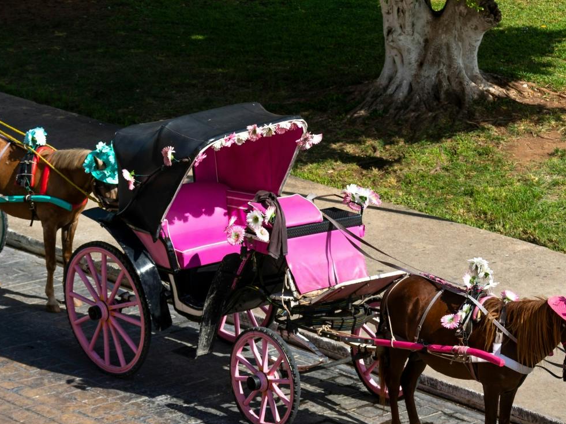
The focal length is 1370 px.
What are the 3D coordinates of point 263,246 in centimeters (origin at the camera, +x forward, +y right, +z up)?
(917, -13, -23)

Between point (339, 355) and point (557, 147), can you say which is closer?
point (339, 355)

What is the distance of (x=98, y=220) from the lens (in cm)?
992

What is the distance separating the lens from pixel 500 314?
26.6ft

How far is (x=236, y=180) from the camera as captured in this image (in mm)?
10267

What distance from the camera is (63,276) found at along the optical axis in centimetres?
1177

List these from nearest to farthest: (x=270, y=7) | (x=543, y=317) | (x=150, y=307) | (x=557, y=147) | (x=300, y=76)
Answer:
1. (x=543, y=317)
2. (x=150, y=307)
3. (x=557, y=147)
4. (x=300, y=76)
5. (x=270, y=7)

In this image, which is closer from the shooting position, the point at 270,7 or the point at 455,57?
the point at 455,57

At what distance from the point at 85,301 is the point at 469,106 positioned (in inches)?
263

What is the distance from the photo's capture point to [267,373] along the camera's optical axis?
899 centimetres

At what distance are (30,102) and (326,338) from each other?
803 centimetres

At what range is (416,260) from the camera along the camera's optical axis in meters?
11.8

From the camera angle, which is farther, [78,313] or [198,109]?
[198,109]

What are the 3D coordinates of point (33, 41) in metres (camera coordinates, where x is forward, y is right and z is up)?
(19.32, -3.51, 2.39)

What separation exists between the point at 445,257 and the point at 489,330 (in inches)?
150

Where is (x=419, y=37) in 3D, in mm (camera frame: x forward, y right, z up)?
(15480, 1532, 1968)

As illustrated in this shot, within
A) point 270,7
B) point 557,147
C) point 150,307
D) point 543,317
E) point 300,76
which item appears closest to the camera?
point 543,317

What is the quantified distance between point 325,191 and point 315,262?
4290mm

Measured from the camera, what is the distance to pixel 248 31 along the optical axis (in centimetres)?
1955

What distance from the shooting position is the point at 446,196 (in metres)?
13.5

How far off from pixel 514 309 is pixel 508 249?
4113 mm

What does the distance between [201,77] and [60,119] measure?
2.27m

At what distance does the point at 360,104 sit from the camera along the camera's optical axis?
1585 centimetres
